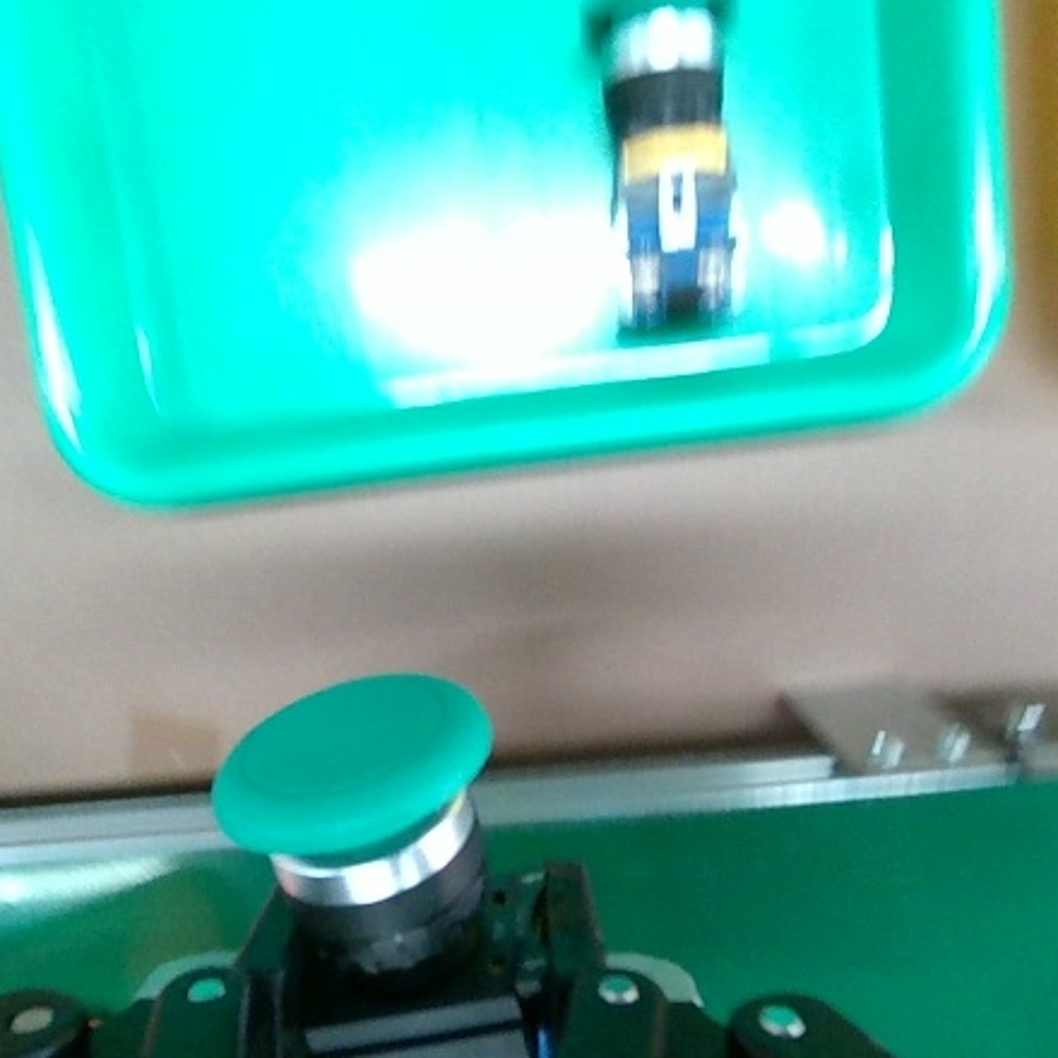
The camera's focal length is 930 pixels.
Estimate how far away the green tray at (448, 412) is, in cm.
23.7
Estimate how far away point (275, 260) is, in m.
0.263
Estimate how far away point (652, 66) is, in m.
0.221
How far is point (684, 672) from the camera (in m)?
0.274
